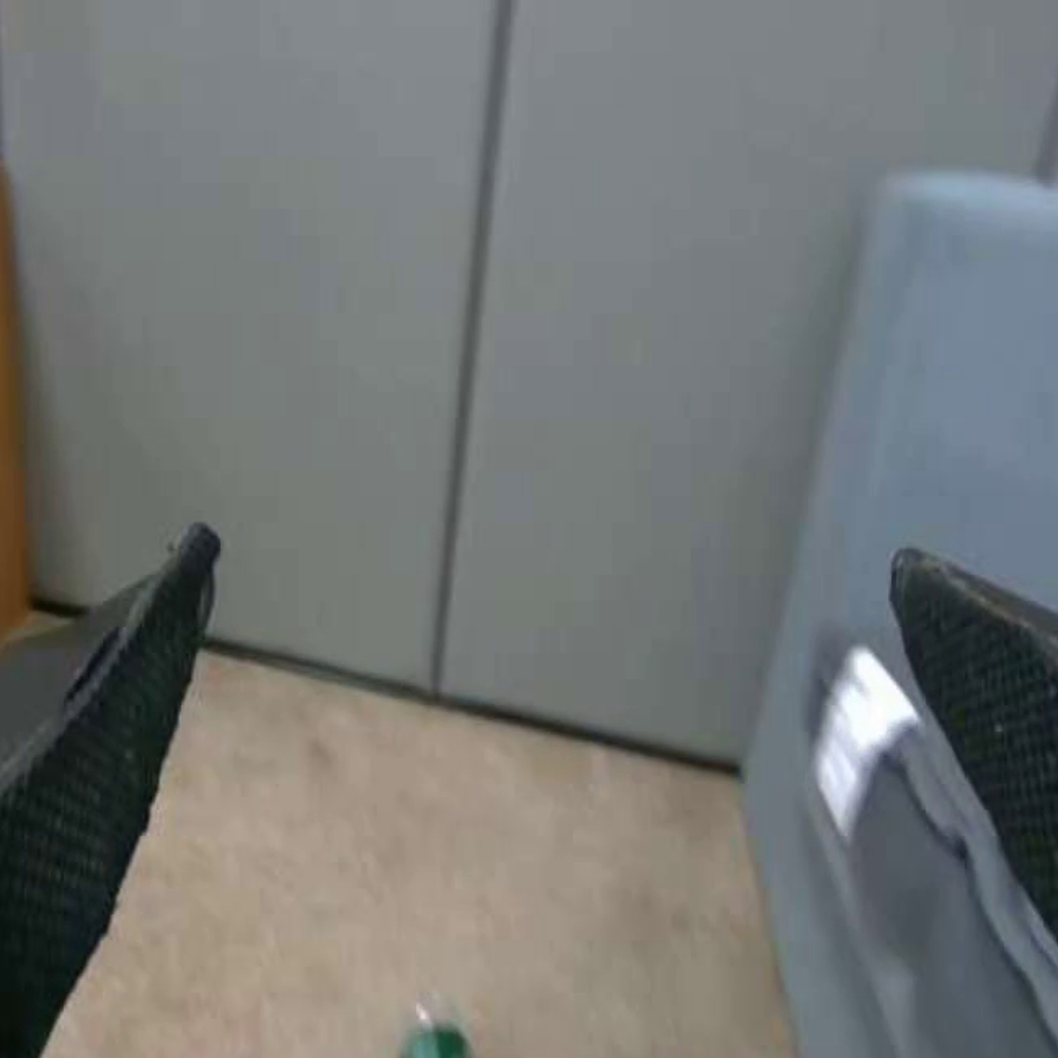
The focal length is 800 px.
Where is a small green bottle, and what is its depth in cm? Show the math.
Position in the image: (436, 1057)
Endpoints: (404, 1046), (469, 1046)
Apparent span = 469 - 404 = 65 px
Real span: about 4.9 cm
Depth = focal length * real span / apparent span = 800 * 4.9 / 65 = 60.3 cm
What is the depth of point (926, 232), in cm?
68.5
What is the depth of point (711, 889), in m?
0.871
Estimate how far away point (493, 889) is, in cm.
81.9
